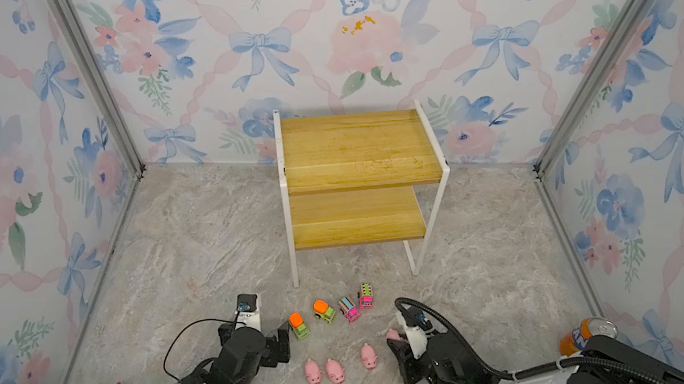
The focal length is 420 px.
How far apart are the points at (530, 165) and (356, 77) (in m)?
0.602
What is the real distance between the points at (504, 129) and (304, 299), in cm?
71.9
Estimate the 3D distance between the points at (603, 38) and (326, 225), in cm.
75.3
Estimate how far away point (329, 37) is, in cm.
96.8
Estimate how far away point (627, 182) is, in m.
0.927
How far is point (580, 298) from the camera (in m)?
0.981
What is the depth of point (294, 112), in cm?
112.0
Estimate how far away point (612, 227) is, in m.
0.980
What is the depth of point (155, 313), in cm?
94.6
